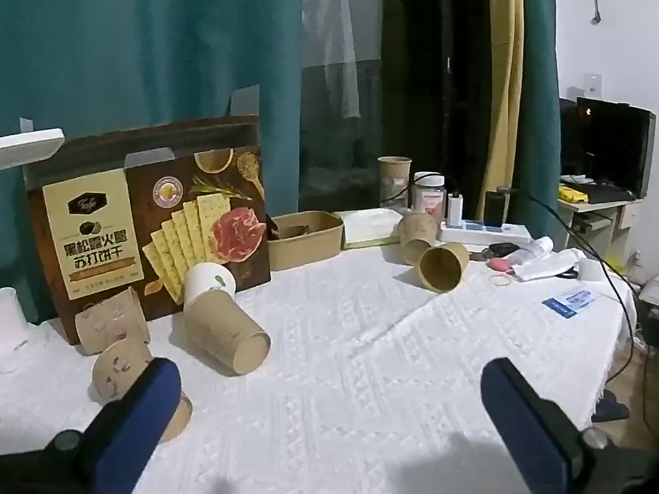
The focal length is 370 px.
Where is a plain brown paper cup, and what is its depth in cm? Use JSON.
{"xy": [441, 267], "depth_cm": 54.1}
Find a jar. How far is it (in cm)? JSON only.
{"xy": [427, 183], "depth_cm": 73.7}
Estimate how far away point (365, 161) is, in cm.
144.3
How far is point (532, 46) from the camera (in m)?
0.898
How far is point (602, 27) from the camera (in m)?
1.340
